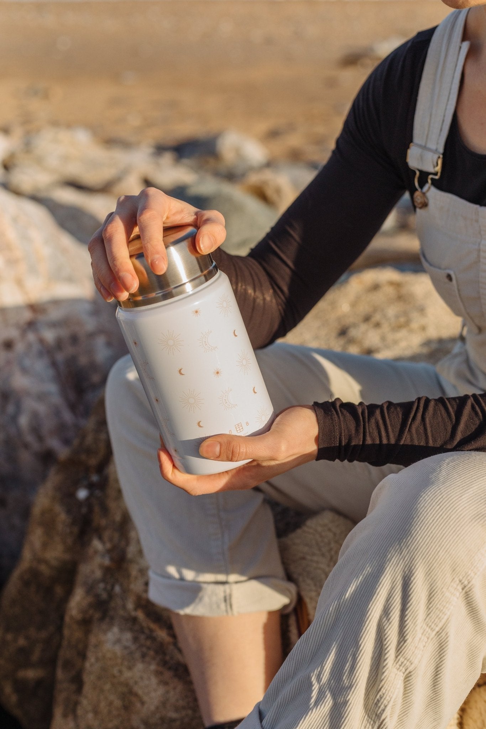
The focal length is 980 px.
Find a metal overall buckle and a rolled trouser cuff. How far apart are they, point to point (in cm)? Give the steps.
Metal overall buckle: pixel (419, 192), depth ≈ 86.7 cm
Rolled trouser cuff: pixel (221, 596), depth ≈ 85.5 cm
Gap across the image ≈ 39.4 cm
Depth gap = 86.7 − 85.5 = 1.2 cm
Straight-line distance = √(gap across the image² + depth gap²) = √(39.4² + 1.2²) = 39.4 cm
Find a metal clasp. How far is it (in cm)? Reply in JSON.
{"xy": [418, 171], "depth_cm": 86.3}
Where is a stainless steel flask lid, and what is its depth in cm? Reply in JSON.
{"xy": [176, 271], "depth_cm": 71.2}
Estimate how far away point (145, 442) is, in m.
0.890
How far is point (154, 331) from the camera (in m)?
0.707
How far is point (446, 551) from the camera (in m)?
0.678
